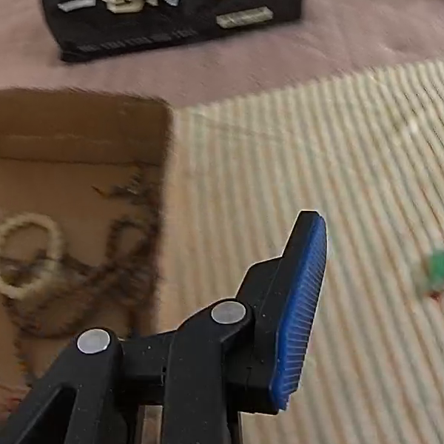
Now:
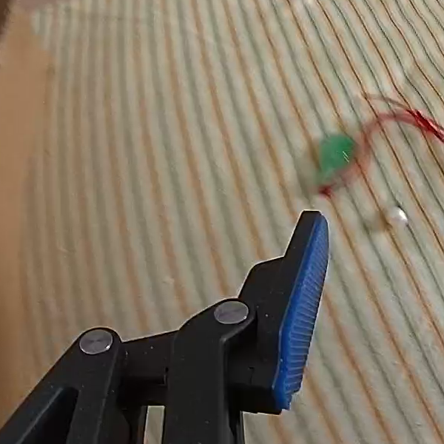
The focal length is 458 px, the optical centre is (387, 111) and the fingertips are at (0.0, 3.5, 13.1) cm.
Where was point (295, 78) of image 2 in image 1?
[407, 199]
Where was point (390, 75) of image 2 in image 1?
out of view
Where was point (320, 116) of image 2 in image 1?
[429, 234]
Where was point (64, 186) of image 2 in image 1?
[212, 279]
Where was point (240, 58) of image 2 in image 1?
[360, 180]
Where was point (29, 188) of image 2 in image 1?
[178, 279]
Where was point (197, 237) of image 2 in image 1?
[335, 329]
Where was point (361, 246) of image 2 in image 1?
out of view
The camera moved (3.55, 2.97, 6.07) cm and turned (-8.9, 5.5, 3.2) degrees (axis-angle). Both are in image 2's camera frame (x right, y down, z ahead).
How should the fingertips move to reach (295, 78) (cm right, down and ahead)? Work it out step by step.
Match in image 1: (407, 199)
Lens distortion: small
With the camera's turn undone = (407, 199) rotated by (8.9, -5.5, -3.2) degrees = (366, 127)
Parallax in x = 366 - 295 = 71 px
Pixels from centre = 366 - 387 = -21 px
Depth = (focal length · move right - pixels from centre · move ahead) / parallax = (458 · 3.55 - (-21) · 6.07) / 71 = (1625.9 - (-127.47)) / 71 = 1753.37 / 71 = 24.7 cm
Right of the camera = (x - centre x) · depth / focal length = (295 - 387) · 24.7 / 458 = -5.0 cm
Down from the camera = (y - centre y) · depth / focal length = (78 - 111) · 24.7 / 458 = -1.8 cm
From the fingertips = (right, down, depth) - fingertips = (-5.0, -1.8, 24.7) - (0.0, 3.5, 13.1) = (-5.0, -5.3, 11.6) cm
Between the fingers? no
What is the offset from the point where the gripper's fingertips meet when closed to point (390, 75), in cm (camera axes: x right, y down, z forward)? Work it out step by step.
Match in image 1: out of view, so can't triangulate
Depth by eye ≈ 25.4 cm
Right of the camera = (x - centre x) · depth / focal length = (390 - 387) · 25.4 / 458 = 0.2 cm
Down from the camera = (y - centre y) · depth / focal length = (75 - 111) · 25.4 / 458 = -2.0 cm
From the fingertips = (right, down, depth) - fingertips = (0.2, -2.0, 25.4) - (0.0, 3.5, 13.1) = (0.2, -5.5, 12.3) cm
Between the fingers? no
